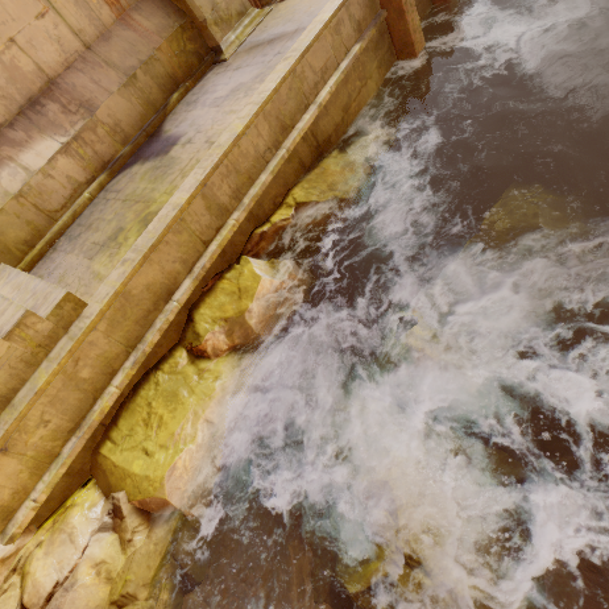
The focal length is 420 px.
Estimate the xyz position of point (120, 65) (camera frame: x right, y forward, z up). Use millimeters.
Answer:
(-2859, 6744, 3738)

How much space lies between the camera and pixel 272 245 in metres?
6.22

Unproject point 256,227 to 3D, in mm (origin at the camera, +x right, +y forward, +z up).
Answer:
(-680, 6107, 1107)

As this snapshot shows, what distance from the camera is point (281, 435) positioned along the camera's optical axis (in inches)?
205

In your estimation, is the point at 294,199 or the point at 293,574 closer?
the point at 293,574

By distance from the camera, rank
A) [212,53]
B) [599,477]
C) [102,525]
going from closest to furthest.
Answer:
[599,477], [102,525], [212,53]

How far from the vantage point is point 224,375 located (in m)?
5.28

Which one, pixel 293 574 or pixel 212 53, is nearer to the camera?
pixel 293 574

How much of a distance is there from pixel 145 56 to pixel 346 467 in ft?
22.6

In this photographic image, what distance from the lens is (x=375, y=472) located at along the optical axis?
397cm

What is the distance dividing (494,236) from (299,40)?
13.5 ft

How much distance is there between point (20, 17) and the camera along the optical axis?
5969 millimetres

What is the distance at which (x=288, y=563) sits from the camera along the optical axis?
412 cm

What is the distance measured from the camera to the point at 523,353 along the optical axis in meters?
4.16

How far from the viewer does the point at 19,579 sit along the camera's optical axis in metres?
4.31

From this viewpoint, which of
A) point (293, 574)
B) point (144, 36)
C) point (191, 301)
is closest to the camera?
point (293, 574)

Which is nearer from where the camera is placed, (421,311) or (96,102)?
(421,311)

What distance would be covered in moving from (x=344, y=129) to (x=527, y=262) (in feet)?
13.2

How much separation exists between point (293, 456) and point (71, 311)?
9.54 feet

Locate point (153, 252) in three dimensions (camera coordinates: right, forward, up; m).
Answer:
(-1.75, 5.01, 0.61)

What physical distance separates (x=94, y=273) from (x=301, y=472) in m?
3.39

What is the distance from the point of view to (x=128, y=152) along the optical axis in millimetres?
6849

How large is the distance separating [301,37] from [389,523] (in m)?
6.51
